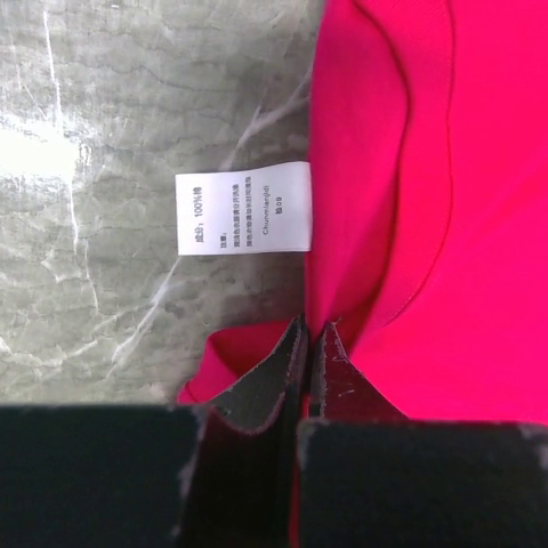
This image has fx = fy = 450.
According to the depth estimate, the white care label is sixteen centimetres from the camera.
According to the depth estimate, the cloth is twenty centimetres from the camera.
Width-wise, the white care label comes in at three centimetres.
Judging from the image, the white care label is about five centimetres long.
